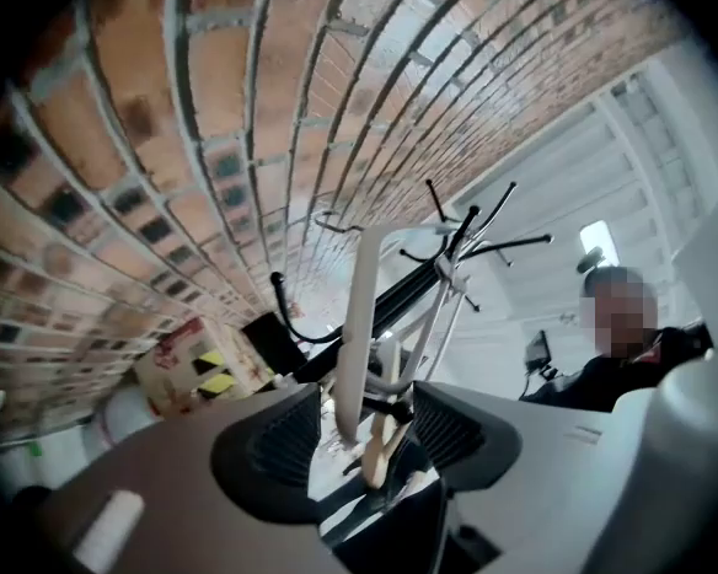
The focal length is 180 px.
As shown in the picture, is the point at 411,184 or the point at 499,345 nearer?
the point at 411,184

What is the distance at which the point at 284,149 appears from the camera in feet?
0.69

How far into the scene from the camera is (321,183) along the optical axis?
13.05 inches

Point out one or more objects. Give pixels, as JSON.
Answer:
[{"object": "white hanger", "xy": [358, 310]}]

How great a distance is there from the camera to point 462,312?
7.315 ft

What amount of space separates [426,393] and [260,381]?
2.577 ft

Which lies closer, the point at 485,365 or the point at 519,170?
the point at 519,170

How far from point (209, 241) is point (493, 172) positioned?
1.88 metres

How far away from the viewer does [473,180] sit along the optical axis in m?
1.04

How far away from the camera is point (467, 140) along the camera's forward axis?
448mm

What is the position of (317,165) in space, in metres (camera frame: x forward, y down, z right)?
(0.277, -0.203, -0.069)

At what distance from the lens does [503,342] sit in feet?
6.22

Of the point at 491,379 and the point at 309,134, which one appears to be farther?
the point at 491,379

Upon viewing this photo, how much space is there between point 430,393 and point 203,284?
19.15 inches

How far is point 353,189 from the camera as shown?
0.42 m

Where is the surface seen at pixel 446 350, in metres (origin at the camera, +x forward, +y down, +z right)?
(2.846, 1.078, 1.485)

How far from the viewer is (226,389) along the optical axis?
43.1 cm

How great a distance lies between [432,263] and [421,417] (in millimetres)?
314
